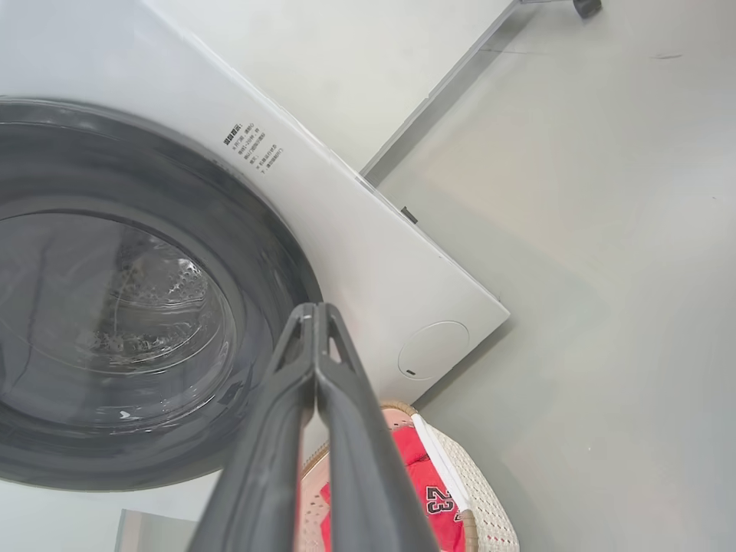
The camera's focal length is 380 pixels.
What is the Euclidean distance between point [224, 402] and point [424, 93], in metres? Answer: About 0.826 metres apart.
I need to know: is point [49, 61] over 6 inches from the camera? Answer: yes
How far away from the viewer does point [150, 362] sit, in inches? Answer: Estimated at 17.6 inches.
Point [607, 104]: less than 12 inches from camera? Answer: no
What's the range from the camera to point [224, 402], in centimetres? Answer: Approximately 44.8 centimetres.
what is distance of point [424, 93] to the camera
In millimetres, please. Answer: Looks like 939 millimetres.
